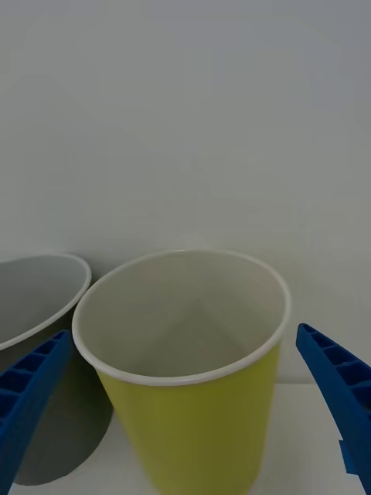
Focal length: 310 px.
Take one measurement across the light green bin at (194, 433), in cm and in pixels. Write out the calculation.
Real size ≈ 26.4 cm
Edge pixels: (150, 478), (194, 249)
Apparent size = √((194 − 150)² + (478 − 249)²) = 233 px
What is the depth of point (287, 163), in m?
0.320
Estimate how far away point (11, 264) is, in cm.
42.6
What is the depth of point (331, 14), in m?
0.271
